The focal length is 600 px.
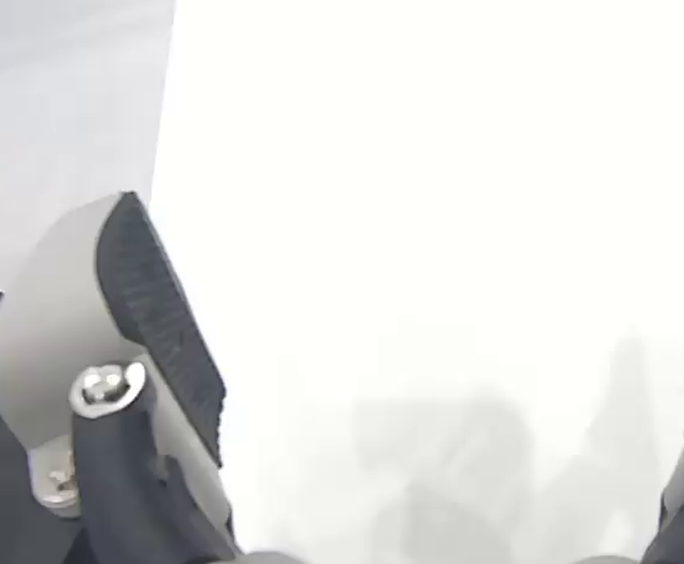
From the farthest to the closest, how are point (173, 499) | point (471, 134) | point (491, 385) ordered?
point (471, 134) → point (491, 385) → point (173, 499)

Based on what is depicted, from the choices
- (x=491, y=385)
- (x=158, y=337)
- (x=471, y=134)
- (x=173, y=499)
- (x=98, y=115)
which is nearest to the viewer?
(x=173, y=499)

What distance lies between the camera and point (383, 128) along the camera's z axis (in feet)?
0.799

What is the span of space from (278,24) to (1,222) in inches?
49.34

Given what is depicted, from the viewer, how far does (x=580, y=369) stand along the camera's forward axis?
17.9 cm

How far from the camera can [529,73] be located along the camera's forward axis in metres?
0.236

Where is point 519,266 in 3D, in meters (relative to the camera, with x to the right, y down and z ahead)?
(0.060, -0.005, 0.199)

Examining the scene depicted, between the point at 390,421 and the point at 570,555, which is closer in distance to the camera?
the point at 570,555

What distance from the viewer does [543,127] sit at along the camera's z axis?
222mm

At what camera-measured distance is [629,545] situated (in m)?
0.156

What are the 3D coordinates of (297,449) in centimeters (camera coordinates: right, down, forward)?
(-1.3, 5.1, 19.4)

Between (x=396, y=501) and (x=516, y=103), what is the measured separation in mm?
155

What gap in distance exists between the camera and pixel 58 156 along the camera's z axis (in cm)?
137.7

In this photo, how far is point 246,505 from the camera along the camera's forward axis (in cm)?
19.1

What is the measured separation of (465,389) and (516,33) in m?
0.161

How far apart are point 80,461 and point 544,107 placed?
0.206m

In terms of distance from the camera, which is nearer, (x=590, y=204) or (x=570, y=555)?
(x=570, y=555)

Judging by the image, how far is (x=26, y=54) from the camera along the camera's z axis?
1.561 meters

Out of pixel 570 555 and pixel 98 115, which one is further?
pixel 98 115

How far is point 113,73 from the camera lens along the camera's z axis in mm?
1446

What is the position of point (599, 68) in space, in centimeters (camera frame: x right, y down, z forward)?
(10.5, -8.7, 22.8)

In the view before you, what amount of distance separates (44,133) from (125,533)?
5.053 feet

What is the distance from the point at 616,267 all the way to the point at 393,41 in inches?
5.81
